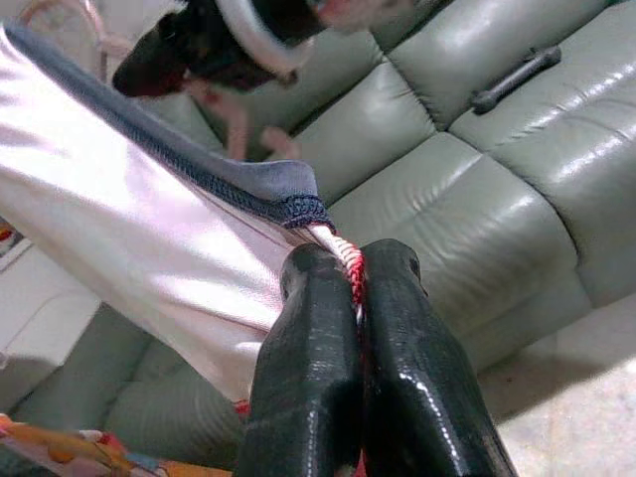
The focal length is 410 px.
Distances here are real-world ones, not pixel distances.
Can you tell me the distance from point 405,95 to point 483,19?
23.9cm

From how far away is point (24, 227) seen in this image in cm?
16.6

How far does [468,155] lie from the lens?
2.764ft

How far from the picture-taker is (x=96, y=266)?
0.15 metres

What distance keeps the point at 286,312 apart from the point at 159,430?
2.925ft

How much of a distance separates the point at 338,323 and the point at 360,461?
0.071 feet

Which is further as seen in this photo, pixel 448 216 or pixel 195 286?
pixel 448 216

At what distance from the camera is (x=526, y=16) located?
0.87 metres

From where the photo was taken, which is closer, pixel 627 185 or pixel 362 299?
pixel 362 299

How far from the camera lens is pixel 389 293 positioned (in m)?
0.07

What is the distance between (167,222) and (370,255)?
7.6 cm

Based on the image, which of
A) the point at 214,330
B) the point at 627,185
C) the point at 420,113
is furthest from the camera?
the point at 420,113

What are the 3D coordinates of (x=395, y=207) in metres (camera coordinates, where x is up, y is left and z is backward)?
(0.067, -0.161, -0.857)

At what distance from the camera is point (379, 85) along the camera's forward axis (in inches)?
41.44

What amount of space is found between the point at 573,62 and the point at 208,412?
1.01m

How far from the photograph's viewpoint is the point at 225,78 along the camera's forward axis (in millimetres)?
228

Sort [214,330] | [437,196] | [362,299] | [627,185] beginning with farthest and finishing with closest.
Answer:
[437,196] → [627,185] → [214,330] → [362,299]

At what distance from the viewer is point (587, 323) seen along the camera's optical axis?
86.1 cm

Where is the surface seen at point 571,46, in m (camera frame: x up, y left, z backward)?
(0.415, -0.545, -0.848)

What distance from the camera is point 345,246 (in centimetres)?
9.4

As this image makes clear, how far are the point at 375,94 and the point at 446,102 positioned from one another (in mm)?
187

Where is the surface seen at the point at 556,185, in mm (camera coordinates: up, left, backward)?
(86, -386, -641)

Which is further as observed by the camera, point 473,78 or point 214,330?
point 473,78
